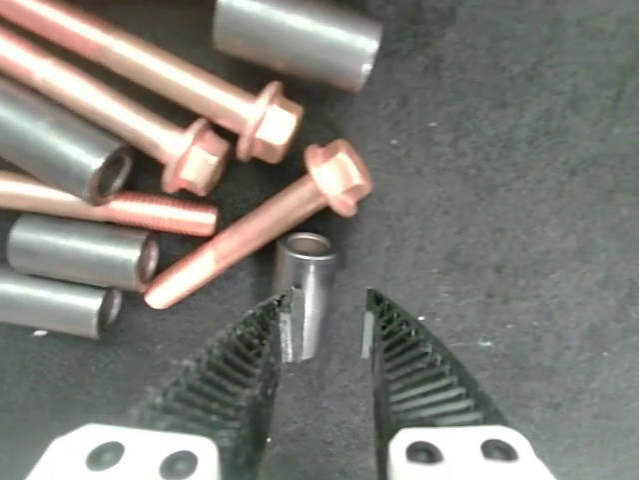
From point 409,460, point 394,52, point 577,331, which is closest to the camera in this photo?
point 409,460

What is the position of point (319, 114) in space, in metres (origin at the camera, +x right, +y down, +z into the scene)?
(0.001, -0.033, 0.124)

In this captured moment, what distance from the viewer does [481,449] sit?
7.6cm

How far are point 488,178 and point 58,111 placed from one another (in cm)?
11.5

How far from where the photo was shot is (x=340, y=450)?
6.76 inches

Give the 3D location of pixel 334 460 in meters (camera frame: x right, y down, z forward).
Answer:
(0.008, 0.086, 0.174)

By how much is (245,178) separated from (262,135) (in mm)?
23

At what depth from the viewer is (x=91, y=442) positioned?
74 mm

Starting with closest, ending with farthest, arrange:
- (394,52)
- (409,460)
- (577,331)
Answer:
(409,460)
(394,52)
(577,331)

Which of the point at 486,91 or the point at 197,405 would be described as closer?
the point at 197,405

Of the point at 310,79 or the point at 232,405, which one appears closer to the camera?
the point at 232,405

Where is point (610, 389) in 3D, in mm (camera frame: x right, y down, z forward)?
(99, 52, 152)

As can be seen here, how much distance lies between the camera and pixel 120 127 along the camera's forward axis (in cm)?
11.5

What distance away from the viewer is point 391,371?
97 mm

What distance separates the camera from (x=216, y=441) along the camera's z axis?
0.08 meters

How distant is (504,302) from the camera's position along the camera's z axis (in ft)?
0.47

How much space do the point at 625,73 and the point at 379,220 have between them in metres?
0.07

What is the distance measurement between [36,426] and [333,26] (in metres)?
0.18

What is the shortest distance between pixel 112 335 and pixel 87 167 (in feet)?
0.23

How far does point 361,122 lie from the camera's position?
0.12 meters

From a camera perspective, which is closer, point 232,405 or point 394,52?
point 232,405

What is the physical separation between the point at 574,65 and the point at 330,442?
0.477ft

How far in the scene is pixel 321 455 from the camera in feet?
0.57
